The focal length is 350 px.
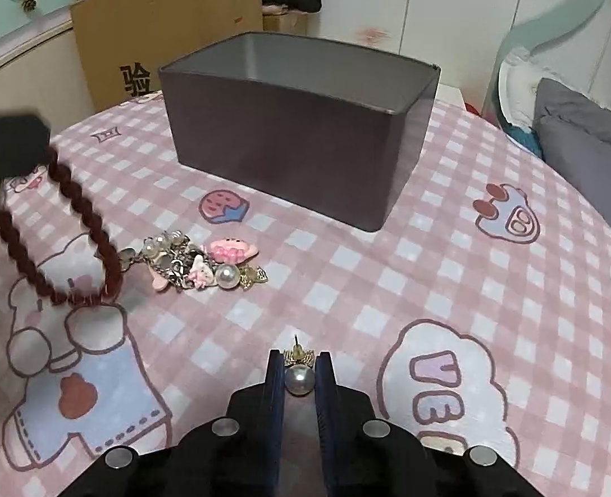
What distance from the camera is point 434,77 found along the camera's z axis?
16.4 cm

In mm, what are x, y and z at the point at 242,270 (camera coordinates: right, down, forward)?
(-28, 10, 154)

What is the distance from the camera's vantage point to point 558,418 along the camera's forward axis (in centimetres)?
10.7

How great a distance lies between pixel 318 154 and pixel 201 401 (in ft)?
0.382

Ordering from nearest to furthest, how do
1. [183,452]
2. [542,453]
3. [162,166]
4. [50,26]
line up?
1. [183,452]
2. [542,453]
3. [162,166]
4. [50,26]

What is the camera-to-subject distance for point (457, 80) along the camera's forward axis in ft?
3.752

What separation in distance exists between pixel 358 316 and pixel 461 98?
124.1 centimetres

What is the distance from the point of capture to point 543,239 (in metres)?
0.180

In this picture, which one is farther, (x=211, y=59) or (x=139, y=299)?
(x=211, y=59)

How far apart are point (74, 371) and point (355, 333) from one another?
121mm

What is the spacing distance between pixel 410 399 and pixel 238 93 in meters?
0.153

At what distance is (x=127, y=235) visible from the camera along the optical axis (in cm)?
16.9

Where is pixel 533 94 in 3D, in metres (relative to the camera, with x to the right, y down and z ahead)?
(0.754, -0.527, 0.889)

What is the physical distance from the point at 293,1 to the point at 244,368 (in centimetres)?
115.7

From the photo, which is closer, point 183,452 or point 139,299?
point 183,452

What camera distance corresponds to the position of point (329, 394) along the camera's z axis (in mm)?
92

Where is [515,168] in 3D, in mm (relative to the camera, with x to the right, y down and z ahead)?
(162, -65, 229)

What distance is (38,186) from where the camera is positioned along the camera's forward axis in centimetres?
20.4

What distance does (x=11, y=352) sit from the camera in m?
0.118

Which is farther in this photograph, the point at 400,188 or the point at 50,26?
the point at 50,26

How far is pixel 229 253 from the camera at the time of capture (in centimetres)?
15.9

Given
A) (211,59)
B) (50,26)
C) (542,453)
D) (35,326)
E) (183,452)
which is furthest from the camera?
(50,26)

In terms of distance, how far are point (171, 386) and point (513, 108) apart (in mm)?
1190
